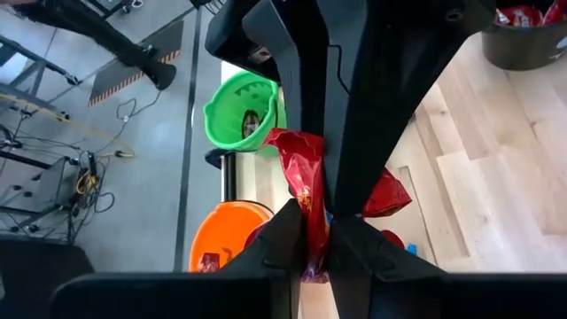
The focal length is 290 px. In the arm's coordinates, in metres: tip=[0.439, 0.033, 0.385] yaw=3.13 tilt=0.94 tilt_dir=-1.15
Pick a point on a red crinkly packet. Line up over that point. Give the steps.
Red crinkly packet: at (305, 208)
Spot straight below the gripper: (312, 212)
Offset right in the picture: about 0.004 m
Offset up in the picture: about -0.003 m
Picture right, in the arm's axes = (cos(yaw), sin(yaw)) = (cos(3.13), sin(3.13)) = (-1.000, 0.012)
Picture up, in the arm's axes = (-sin(yaw), cos(yaw)) = (-0.012, -1.000)
Move = offset right * picture right + offset up * picture up = 0.004 * (-1.000, 0.012) + (-0.003) * (-0.012, -1.000) = (-0.004, 0.003) m
Target = tip + move = (0.439, 0.033) + (-0.004, 0.003) = (0.435, 0.036) m
Length of the move = sqrt((-0.004)^2 + 0.003^2) = 0.005 m
Already lined up (within 0.02 m)? 0.005 < 0.02, so yes
